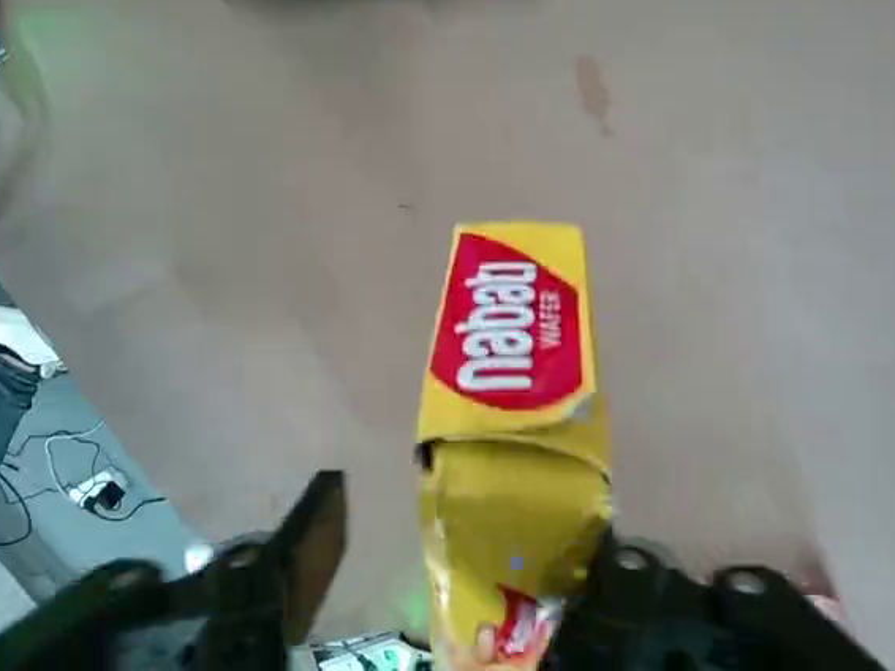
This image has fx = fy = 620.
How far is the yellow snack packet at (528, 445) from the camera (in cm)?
10.9
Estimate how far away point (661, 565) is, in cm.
10.5
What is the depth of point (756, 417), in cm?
65.3
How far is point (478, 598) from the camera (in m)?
0.11
